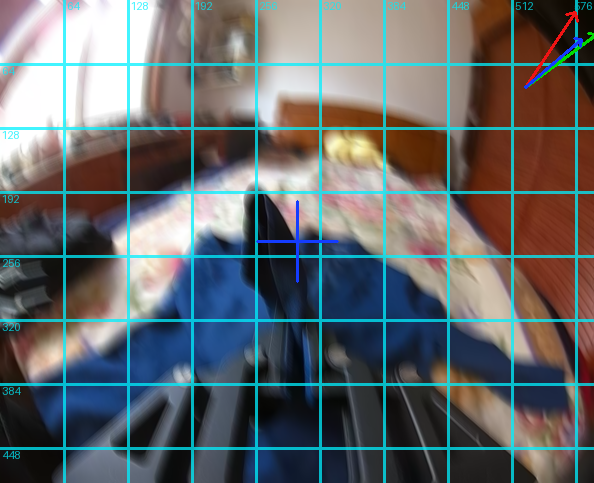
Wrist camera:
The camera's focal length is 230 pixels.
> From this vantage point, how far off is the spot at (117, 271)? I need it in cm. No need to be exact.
Its depth is about 44 centimeters.
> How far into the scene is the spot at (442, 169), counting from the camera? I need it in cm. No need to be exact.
About 148 centimeters.
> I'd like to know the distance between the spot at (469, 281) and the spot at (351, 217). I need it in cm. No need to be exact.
I'd say 48 centimeters.
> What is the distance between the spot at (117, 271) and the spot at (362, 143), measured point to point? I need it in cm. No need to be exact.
Roughly 154 centimeters in a straight line.
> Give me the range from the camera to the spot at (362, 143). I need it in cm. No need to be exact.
The spot at (362, 143) sits about 141 centimeters away.
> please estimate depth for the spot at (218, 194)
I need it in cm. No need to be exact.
The spot at (218, 194) sits about 91 centimeters away.
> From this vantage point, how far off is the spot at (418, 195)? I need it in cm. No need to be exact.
Looks like 120 centimeters.
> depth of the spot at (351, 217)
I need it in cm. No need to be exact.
The depth is 84 centimeters.
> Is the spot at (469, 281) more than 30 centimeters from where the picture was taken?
Yes
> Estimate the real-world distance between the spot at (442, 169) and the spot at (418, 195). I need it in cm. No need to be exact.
That's roughly 62 centimeters.
